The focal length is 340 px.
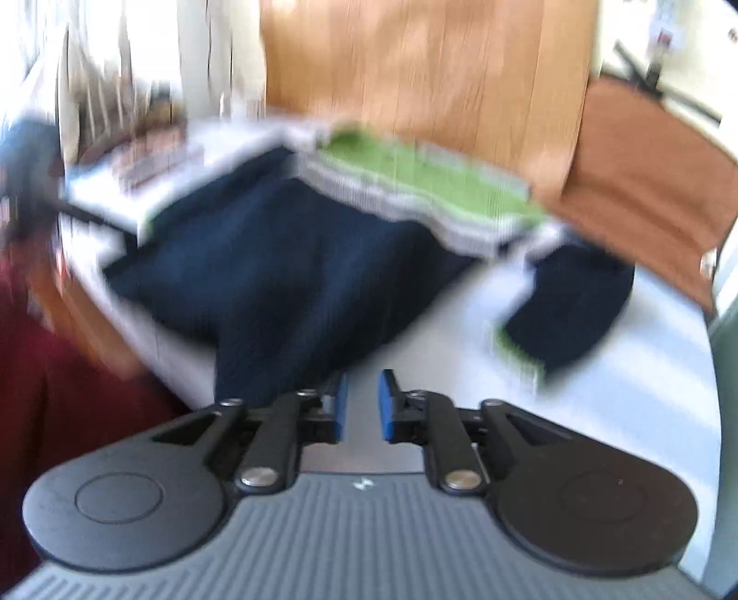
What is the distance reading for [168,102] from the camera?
2.442 feet

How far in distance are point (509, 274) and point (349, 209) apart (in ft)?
0.61

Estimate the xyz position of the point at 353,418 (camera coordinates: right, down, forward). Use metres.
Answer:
(-0.005, 0.076, 0.202)

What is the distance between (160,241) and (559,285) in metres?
0.42

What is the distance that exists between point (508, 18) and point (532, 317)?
0.48m

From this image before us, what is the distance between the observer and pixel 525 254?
0.32 m

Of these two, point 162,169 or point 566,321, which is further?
point 162,169

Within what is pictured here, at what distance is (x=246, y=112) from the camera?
0.69m

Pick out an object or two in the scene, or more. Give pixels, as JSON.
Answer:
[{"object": "sweater", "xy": [277, 277]}]

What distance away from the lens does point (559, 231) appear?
36.7cm

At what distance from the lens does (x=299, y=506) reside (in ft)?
0.16

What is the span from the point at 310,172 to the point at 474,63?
338 millimetres

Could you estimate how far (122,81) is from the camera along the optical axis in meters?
0.77

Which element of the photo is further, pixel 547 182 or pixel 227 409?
pixel 547 182

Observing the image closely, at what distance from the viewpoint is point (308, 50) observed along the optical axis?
0.62 m

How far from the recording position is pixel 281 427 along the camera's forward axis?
0.236 ft

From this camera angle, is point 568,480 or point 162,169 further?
point 162,169

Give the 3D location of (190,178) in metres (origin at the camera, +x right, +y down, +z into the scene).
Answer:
(-0.276, -0.189, 0.482)
